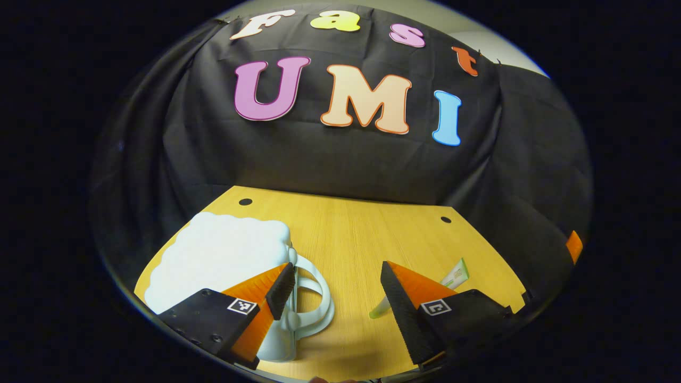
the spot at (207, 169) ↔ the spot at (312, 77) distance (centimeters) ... 64.0
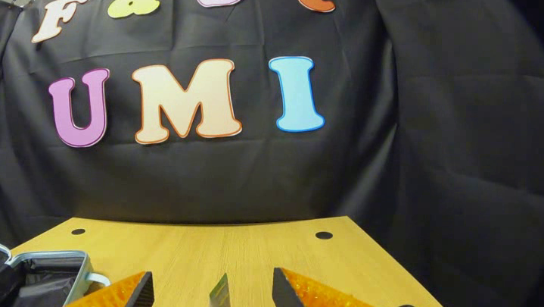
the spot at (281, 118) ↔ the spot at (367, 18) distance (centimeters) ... 73.8
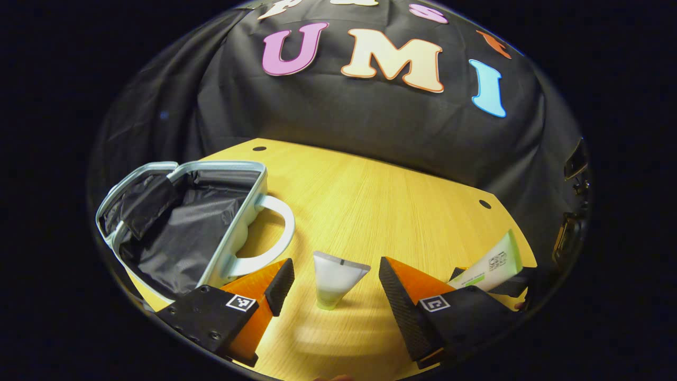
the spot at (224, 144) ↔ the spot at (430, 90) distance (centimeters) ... 101.7
